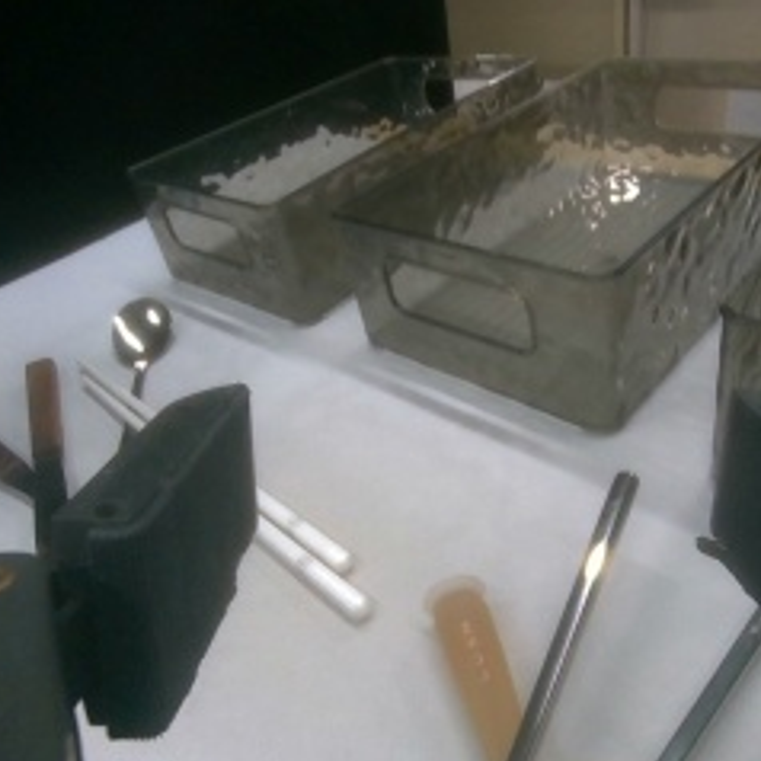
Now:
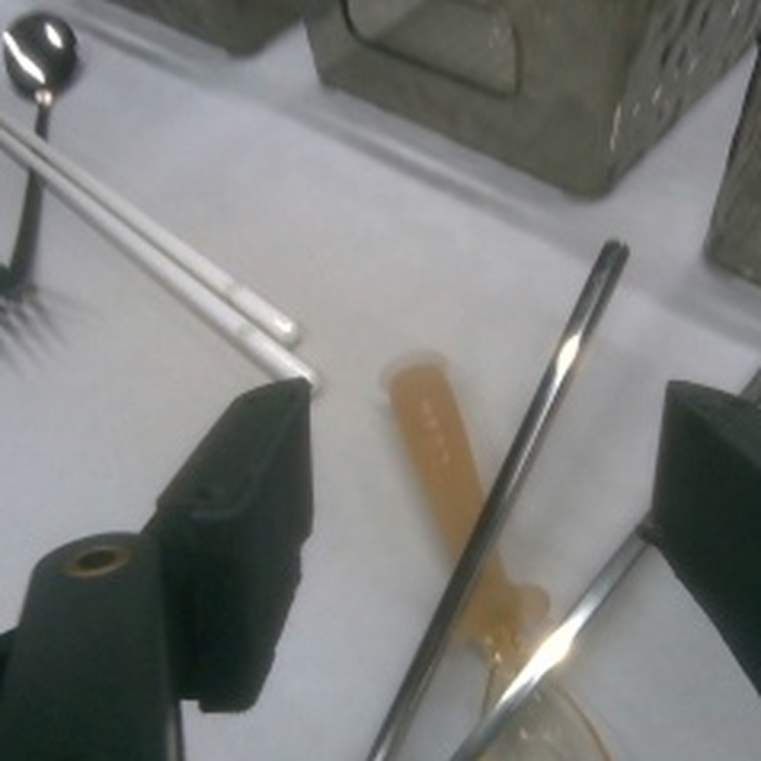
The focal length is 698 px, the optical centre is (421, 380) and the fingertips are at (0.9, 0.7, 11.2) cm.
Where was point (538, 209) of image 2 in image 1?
[560, 443]
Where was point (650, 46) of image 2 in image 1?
[641, 308]
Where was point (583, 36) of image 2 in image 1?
[583, 304]
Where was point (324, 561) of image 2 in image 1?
out of view
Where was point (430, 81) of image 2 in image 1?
[460, 341]
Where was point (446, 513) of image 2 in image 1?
[487, 731]
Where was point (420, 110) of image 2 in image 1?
[454, 364]
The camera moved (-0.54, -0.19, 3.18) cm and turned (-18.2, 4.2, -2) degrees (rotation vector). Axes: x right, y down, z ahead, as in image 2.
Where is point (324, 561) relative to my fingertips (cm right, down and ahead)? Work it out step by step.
In image 1: out of view, so can't triangulate
Depth: about 18.7 cm
Right of the camera = (x - centre x) * depth / focal length = (324 - 421) * 18.7 / 698 = -2.6 cm
Down from the camera = (y - centre y) * depth / focal length = (561 - 380) * 18.7 / 698 = 4.8 cm
Offset = (right, down, depth) - fingertips = (-2.6, 4.8, 18.7) - (0.9, 0.7, 11.2) = (-3.5, 4.1, 7.5) cm
Between the fingers? no
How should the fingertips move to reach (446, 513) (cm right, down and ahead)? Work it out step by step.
In image 1: (487, 731)
Lens distortion: small, but the parallax is too slight for a reliable depth
Depth: about 18.4 cm
Right of the camera = (x - centre x) * depth / focal length = (446 - 421) * 18.4 / 698 = 0.7 cm
Down from the camera = (y - centre y) * depth / focal length = (513 - 380) * 18.4 / 698 = 3.5 cm
Offset = (right, down, depth) - fingertips = (0.7, 3.5, 18.4) - (0.9, 0.7, 11.2) = (-0.2, 2.8, 7.2) cm
Between the fingers? no
